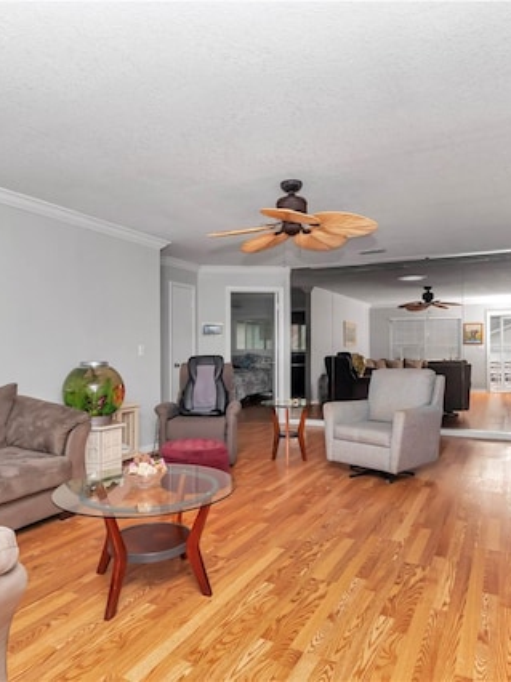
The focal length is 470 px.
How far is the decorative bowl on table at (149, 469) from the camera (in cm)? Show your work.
Edges: (126, 472), (166, 471)
Real span: about 22.3 cm
Span in the image = sqrt((166 - 126)^2 + (472 - 471)^2) = 40 px
Distance = focal length * real span / span in the image = 470 * 22.3 / 40 = 262.0 cm
